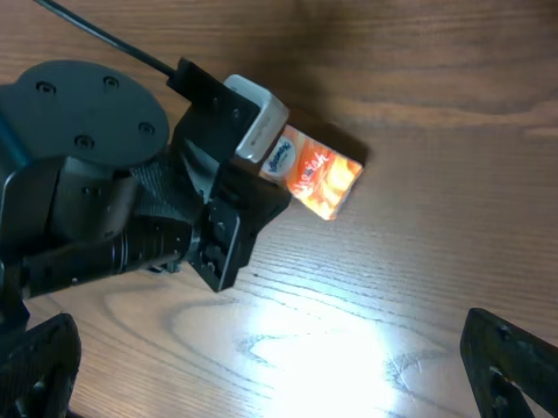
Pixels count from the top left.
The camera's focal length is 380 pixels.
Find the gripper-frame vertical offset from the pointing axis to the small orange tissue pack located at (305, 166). Shift 2.7 cm down.
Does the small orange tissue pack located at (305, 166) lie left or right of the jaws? Right, that's it.
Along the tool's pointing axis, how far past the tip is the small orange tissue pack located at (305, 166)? 22.4 cm.
